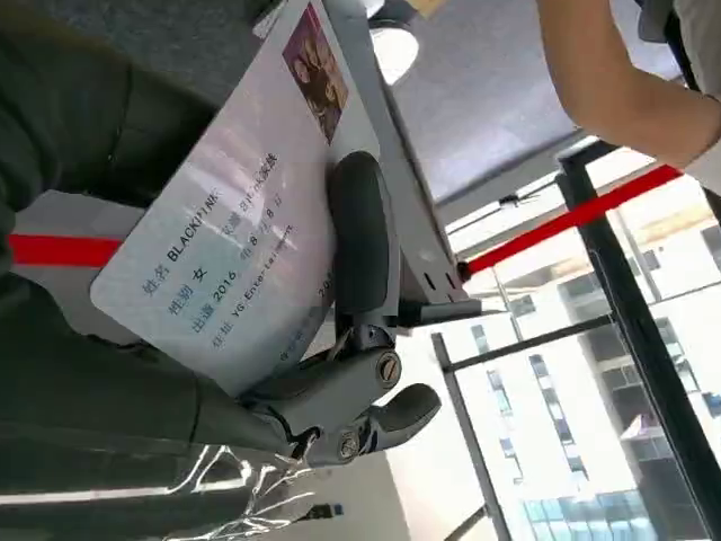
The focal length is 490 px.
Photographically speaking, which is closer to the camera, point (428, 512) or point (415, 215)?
point (415, 215)

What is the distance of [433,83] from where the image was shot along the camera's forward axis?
6.667 feet

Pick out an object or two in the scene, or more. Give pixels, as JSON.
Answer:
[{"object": "card", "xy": [224, 237]}]

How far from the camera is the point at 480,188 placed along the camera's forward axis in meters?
3.359

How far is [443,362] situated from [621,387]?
1.269 meters

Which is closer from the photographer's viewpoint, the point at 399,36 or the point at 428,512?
the point at 399,36

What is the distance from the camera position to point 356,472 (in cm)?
298.5

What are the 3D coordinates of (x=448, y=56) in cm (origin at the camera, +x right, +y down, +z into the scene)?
(34.3, -83.1, 190.0)

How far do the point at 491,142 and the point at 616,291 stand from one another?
1.173m

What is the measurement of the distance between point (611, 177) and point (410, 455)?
2295mm

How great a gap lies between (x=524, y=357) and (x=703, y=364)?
1083 mm

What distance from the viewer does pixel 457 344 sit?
3.865 metres

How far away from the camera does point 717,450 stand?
2.690 m

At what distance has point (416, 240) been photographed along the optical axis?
1.216 metres

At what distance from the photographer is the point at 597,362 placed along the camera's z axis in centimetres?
322.9

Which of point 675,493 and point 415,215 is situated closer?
point 415,215

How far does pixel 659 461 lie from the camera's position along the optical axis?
2977 millimetres

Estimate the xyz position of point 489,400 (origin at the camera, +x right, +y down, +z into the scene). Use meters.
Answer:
(0.968, 0.978, 3.664)
